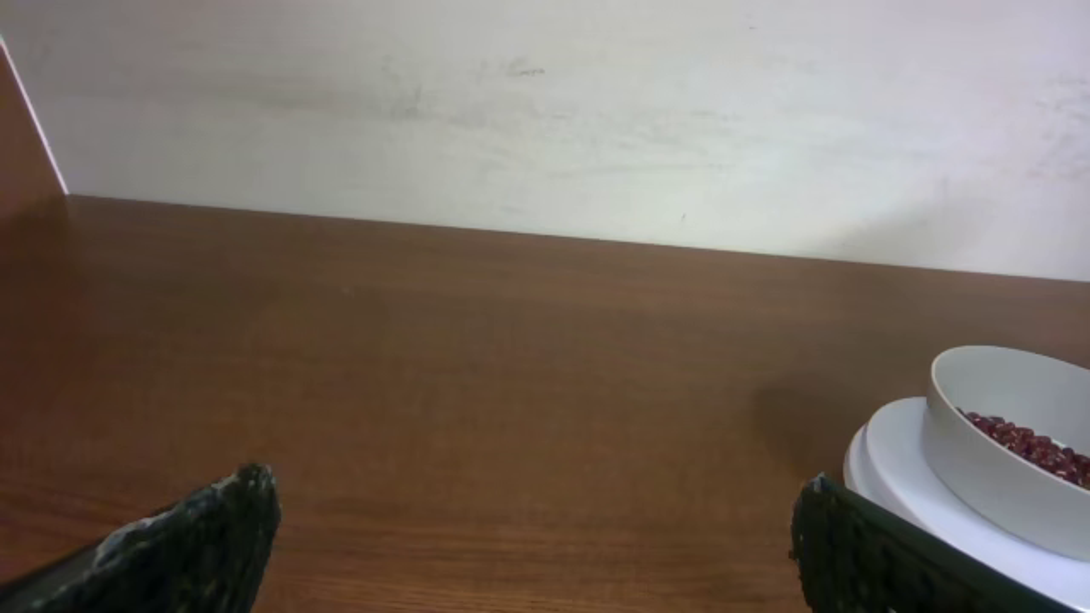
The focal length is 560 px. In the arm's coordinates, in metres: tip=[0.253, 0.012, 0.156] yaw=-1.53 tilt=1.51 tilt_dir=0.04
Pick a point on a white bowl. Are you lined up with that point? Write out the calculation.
White bowl: at (1019, 385)
Going straight down, the gripper lands: below the image
Offset right in the image ≈ 0.274 m
Offset up in the image ≈ 0.184 m
Image right, in the arm's axes = (cos(yaw), sin(yaw)) = (cos(-1.53), sin(-1.53)) = (0.041, -0.999)
Image up, in the arm's axes = (-sin(yaw), cos(yaw)) = (0.999, 0.041)
Move = offset right × image right + offset up × image up = 0.274 × (0.041, -0.999) + 0.184 × (0.999, 0.041) = (0.195, -0.266) m
New position = tip + move = (0.253, 0.012) + (0.195, -0.266) = (0.448, -0.254) m
Length of the move = √(0.195² + (-0.266)²) = 0.330 m
Lined up (within 0.02 m)? 0.330 ≥ 0.02, so no
